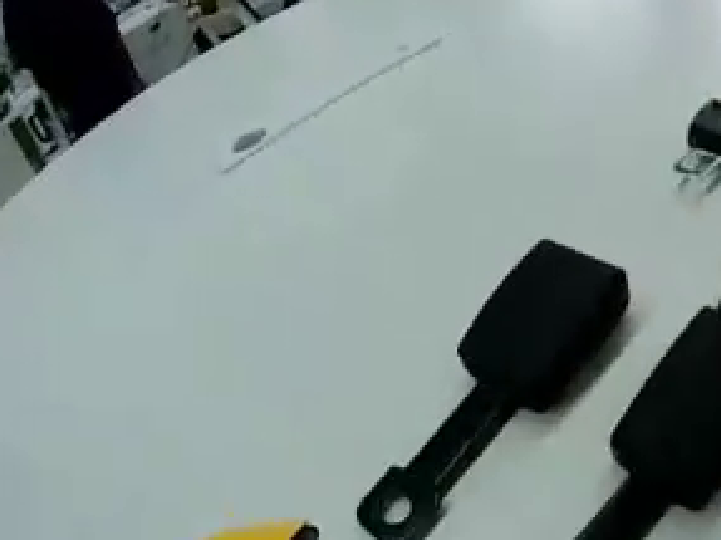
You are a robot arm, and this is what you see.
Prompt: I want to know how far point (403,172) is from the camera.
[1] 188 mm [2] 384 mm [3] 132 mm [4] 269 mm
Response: [2] 384 mm

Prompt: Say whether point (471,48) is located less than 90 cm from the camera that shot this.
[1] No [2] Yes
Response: [2] Yes

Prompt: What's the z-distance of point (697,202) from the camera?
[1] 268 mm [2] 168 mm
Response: [1] 268 mm

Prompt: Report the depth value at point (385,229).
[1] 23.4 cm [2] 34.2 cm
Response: [2] 34.2 cm

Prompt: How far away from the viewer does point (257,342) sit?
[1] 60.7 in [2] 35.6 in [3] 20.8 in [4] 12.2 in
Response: [4] 12.2 in

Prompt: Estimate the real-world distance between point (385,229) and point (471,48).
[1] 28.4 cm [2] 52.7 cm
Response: [1] 28.4 cm

